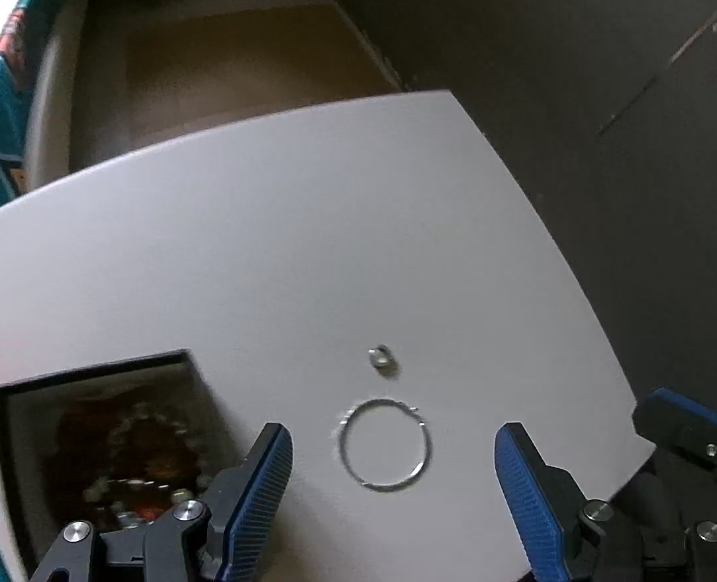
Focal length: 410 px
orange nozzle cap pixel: Not in view.
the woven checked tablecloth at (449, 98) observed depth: No woven checked tablecloth in this image.
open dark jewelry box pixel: (116, 446)
